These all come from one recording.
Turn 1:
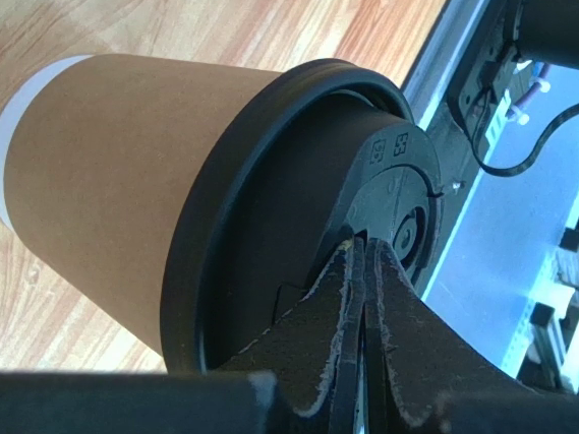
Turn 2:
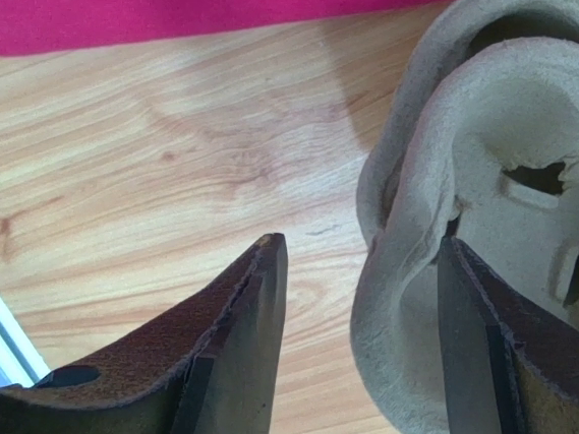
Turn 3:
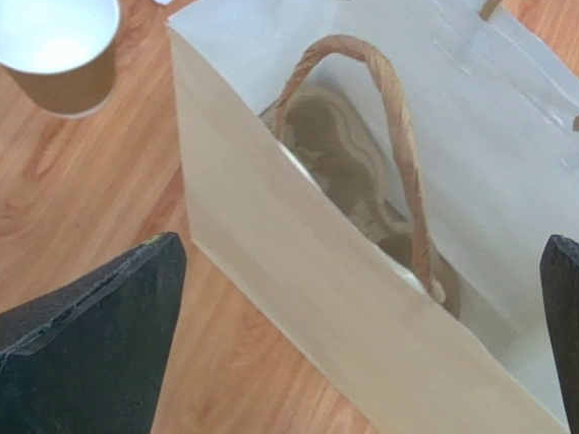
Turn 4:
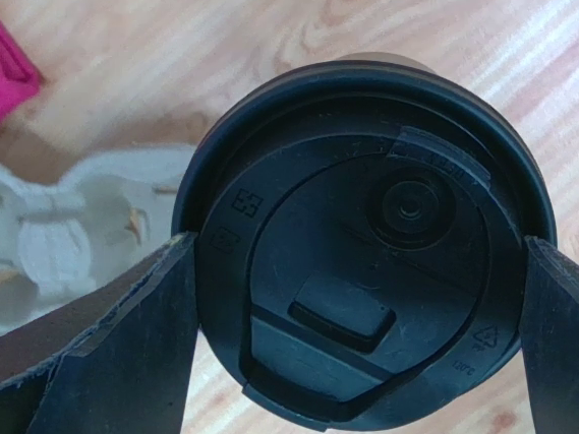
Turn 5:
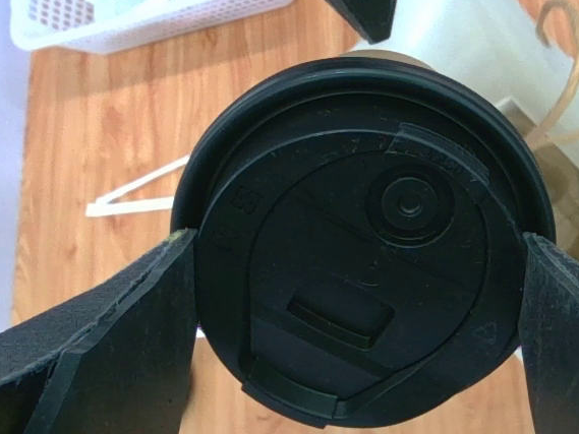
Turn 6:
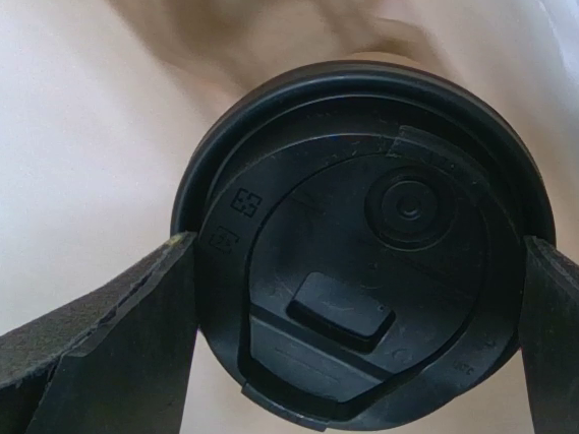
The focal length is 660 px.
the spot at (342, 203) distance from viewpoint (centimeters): 13
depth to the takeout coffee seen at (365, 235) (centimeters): 14
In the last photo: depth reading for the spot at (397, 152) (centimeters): 13
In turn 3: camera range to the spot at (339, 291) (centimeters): 30
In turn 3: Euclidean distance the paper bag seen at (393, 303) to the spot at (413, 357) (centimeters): 4
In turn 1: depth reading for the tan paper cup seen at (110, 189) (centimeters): 14
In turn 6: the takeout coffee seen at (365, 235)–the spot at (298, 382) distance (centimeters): 4
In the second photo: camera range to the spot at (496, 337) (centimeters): 9
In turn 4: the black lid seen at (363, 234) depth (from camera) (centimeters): 14
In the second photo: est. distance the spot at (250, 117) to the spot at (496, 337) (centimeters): 15
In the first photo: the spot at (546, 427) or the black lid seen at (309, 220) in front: spot at (546, 427)
